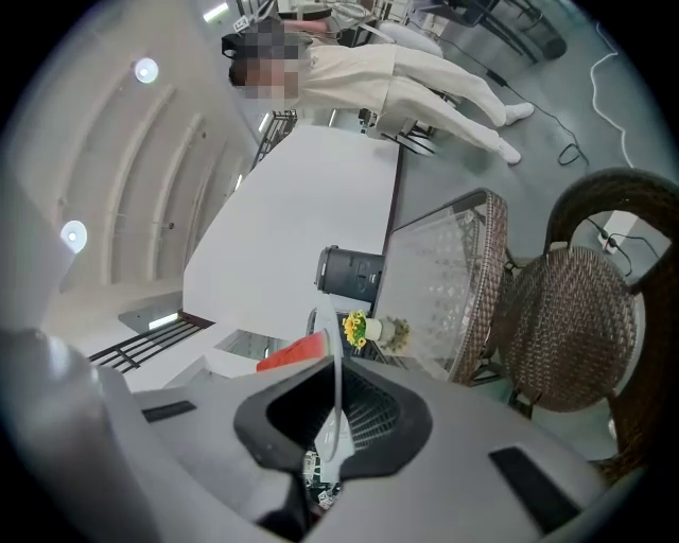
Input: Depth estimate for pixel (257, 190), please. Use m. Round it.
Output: Looks like 2.3 metres.
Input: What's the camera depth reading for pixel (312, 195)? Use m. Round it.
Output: Estimated at 2.4 metres.
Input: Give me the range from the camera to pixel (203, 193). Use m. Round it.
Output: Somewhere near 4.1 metres.
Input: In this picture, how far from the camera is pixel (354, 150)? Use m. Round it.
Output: The camera is 2.4 metres from pixel (354, 150).
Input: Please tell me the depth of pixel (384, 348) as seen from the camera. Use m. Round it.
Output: The depth is 0.6 metres.
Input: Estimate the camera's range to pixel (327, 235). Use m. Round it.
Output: Approximately 2.4 metres.
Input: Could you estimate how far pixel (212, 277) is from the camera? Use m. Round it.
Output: Around 2.2 metres.
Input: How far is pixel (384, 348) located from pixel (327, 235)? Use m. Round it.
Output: Approximately 2.0 metres.
